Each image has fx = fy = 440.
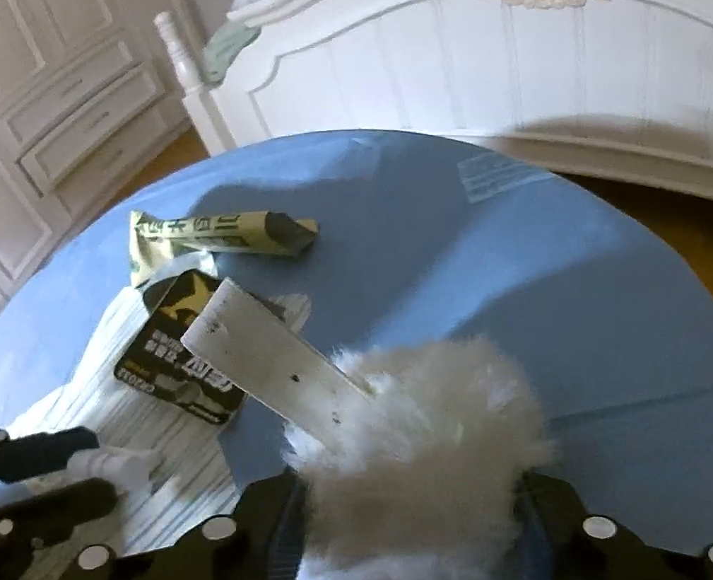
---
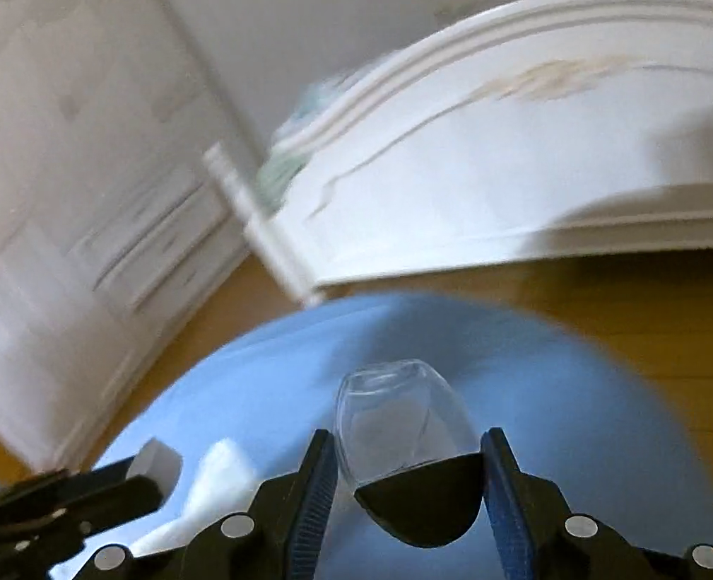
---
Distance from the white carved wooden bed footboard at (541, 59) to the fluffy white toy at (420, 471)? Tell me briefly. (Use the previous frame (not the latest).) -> Somewhere around 83.8 cm.
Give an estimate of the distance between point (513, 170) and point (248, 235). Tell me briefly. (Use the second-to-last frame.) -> Around 13.0 cm.
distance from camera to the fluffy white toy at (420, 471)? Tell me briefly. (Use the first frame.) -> Looks like 8.4 cm.
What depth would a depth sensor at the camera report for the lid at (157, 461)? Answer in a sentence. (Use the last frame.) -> That's 19.3 cm.
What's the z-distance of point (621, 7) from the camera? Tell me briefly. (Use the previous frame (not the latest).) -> Depth: 52.9 cm.
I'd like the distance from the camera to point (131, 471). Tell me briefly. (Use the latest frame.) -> Maybe 19.1 cm.
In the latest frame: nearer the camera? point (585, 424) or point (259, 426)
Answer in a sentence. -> That would be point (585, 424).
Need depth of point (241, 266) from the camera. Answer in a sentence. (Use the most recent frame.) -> The camera is 249.2 cm from point (241, 266).
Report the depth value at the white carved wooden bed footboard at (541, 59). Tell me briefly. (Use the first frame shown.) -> Roughly 68.9 cm from the viewpoint.
